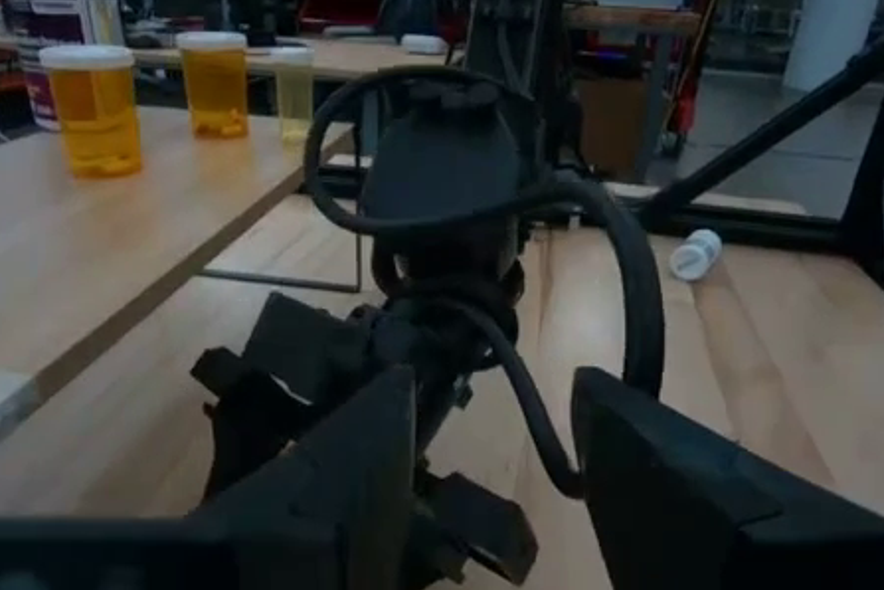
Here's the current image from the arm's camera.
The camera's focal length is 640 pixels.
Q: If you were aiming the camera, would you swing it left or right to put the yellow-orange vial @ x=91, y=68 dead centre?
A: left
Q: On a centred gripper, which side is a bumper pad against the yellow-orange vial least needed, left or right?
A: right
